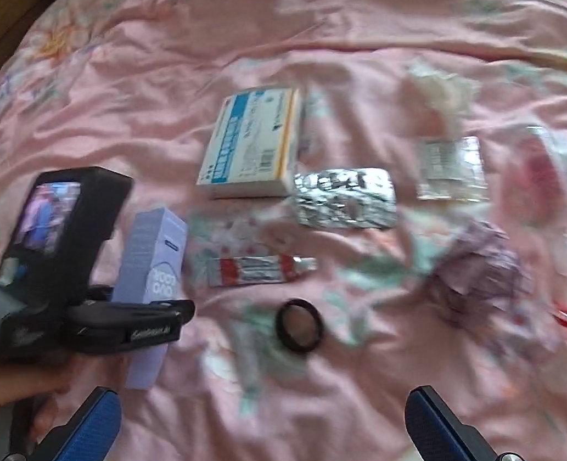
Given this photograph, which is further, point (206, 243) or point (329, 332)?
point (206, 243)

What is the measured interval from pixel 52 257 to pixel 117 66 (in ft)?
1.250

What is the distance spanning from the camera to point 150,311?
0.526 ft

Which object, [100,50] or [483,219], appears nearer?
[483,219]

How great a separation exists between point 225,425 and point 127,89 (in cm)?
40.2

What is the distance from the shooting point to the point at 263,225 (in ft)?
0.821

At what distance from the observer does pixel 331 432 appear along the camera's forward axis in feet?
0.562

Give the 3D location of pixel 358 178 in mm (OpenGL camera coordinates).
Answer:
(56, 40, -247)

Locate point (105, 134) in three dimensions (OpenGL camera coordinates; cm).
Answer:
(-20.1, 12.0, -34.4)

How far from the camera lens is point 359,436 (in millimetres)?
167

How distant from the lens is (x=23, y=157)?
31.7 cm

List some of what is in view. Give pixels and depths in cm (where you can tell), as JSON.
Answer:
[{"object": "pink bottle", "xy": [536, 173], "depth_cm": 19.8}, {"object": "black ring", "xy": [300, 325]}, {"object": "clear sachet", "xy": [447, 168]}]

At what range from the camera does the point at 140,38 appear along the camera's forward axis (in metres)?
0.399

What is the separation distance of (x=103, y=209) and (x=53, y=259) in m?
0.035

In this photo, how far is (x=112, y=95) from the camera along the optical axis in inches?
14.64

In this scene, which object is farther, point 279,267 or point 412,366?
point 279,267

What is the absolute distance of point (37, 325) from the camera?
10.2 centimetres

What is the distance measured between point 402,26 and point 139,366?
1.461 ft
